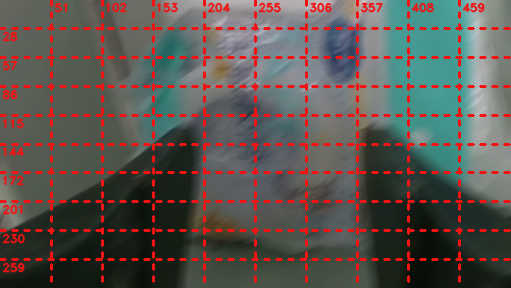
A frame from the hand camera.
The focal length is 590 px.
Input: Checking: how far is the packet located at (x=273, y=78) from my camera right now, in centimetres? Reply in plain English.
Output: Somewhere near 15.3 cm.
